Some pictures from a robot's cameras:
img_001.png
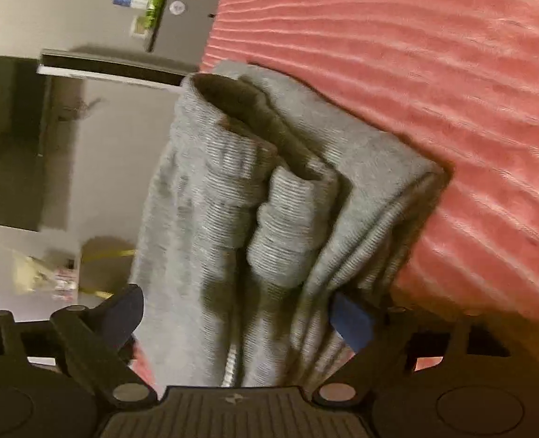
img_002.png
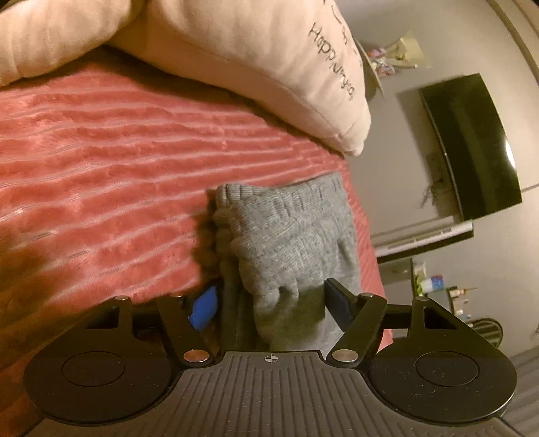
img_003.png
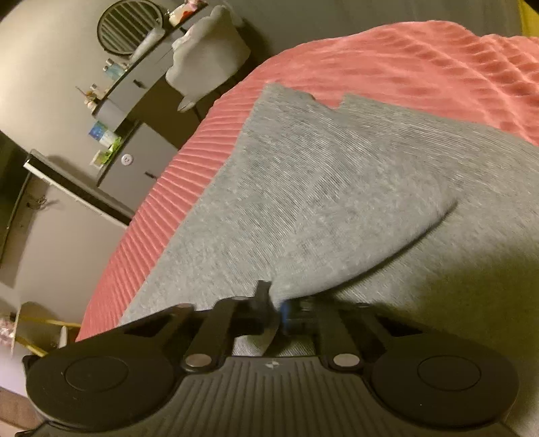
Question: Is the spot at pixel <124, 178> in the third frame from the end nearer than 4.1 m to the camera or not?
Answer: Yes

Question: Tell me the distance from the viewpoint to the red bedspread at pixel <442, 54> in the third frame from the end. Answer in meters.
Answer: ~0.14 m

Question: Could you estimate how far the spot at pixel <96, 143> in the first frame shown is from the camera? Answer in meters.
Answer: ~1.66 m

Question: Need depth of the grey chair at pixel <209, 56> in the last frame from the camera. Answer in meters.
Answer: ~0.90 m

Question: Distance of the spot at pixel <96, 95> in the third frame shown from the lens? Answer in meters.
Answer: ~1.06 m

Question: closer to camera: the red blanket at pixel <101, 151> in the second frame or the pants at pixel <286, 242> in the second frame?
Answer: The red blanket

